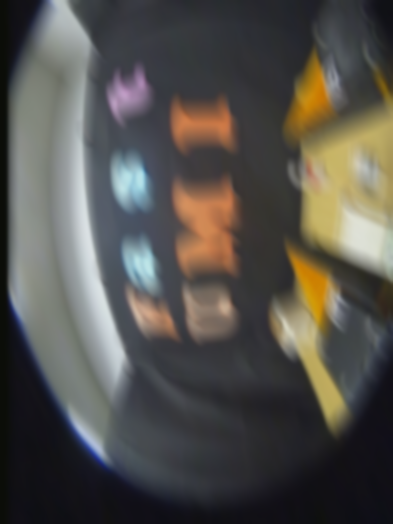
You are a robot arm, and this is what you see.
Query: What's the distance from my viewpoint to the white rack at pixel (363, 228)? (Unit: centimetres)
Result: about 32.7 cm
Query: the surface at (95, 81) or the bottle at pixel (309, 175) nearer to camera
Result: the bottle at pixel (309, 175)
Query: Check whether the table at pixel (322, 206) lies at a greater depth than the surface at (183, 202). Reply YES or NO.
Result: NO
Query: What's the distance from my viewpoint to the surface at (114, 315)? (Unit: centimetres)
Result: about 105.8 cm
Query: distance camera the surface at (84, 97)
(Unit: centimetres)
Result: about 70.4 cm
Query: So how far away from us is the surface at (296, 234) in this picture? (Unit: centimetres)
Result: about 73.8 cm
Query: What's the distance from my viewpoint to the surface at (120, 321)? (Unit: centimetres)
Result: about 107.0 cm
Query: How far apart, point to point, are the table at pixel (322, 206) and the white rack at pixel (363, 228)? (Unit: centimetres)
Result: about 21.4 cm
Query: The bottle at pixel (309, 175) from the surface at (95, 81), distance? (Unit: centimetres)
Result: about 103.2 cm
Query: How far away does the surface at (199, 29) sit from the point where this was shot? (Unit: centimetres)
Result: about 43.4 cm
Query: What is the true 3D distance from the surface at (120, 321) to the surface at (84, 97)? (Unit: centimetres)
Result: about 120.6 cm
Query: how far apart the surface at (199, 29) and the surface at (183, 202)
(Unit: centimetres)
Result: about 71.1 cm
